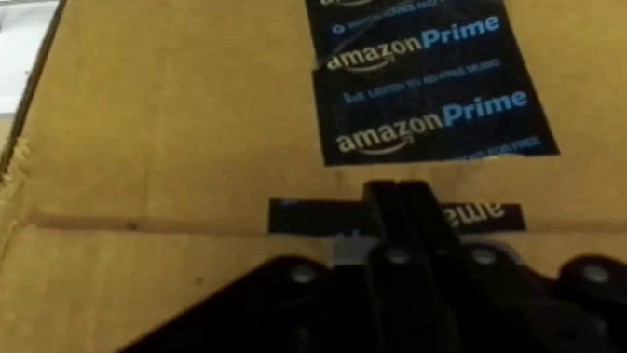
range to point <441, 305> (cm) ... 10.7
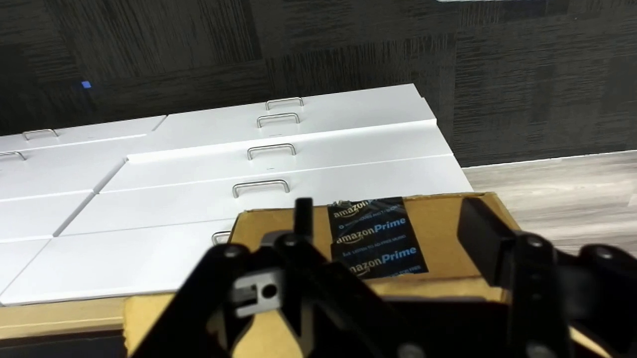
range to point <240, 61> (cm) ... 114.1
